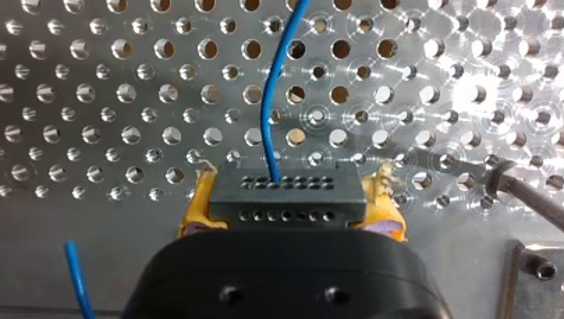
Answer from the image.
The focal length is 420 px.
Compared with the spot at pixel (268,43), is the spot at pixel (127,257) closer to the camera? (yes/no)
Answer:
no
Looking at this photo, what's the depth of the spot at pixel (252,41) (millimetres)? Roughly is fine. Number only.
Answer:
189
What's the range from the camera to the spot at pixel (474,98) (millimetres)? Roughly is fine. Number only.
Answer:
187
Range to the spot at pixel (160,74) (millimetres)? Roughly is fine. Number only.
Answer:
195
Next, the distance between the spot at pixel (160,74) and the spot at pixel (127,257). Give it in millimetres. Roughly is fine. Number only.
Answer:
98
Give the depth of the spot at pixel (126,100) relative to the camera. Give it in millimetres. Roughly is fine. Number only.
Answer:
200
